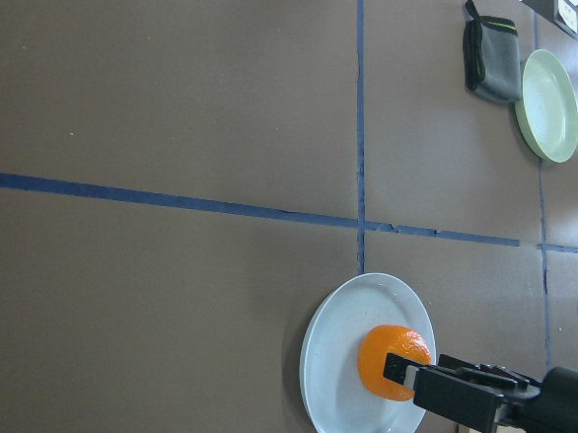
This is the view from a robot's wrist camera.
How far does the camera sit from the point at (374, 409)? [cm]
48.1 cm
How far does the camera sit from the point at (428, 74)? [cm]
59.6 cm
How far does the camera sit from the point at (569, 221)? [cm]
78.4 cm
